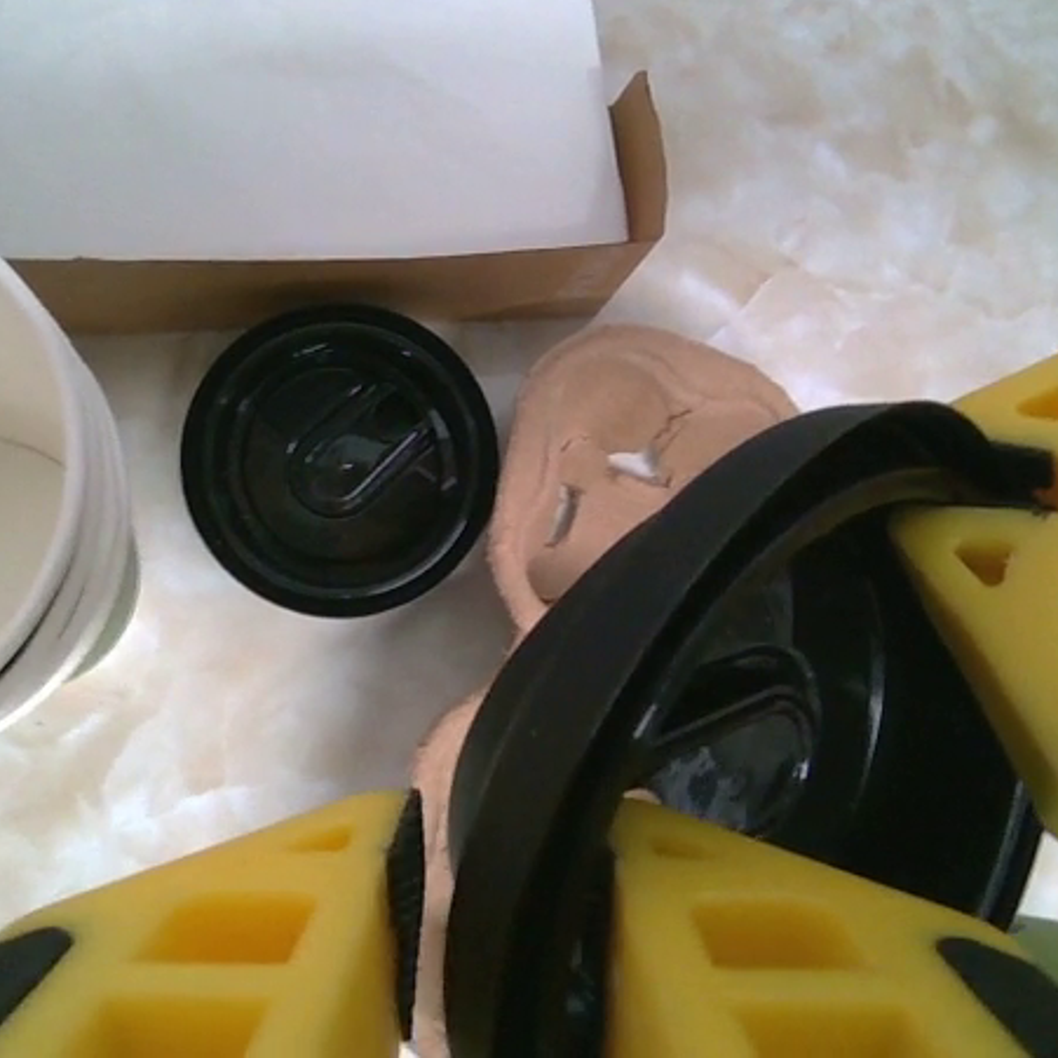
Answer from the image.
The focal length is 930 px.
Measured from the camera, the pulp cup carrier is 12.5 in away.
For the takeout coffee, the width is 3.5 in.
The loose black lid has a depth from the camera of 4.8 in.
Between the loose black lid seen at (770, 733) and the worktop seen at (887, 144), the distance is 13.2 in.
